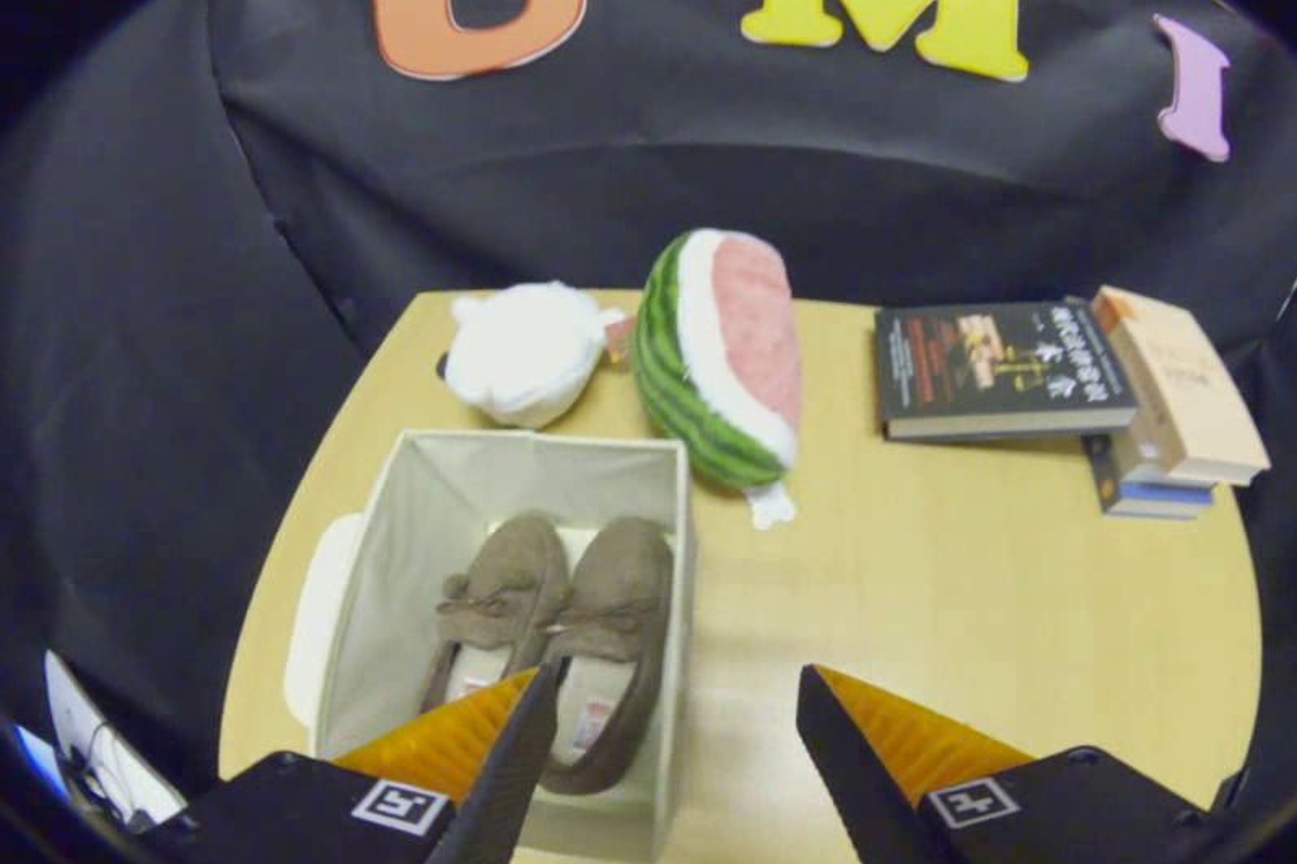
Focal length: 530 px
Operator: When the dark book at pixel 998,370 and the white plush at pixel 528,345 are slid together sideways, which edge of the white plush at pixel 528,345 makes contact, right or left?
a) right
b) left
Robot: a
Operator: A list of the two items meant to run from left to right was accidentally written right to left. Which item heads that mistaken list, the watermelon-slice plush at pixel 716,345 or the dark book?
a) the watermelon-slice plush
b) the dark book
Robot: b
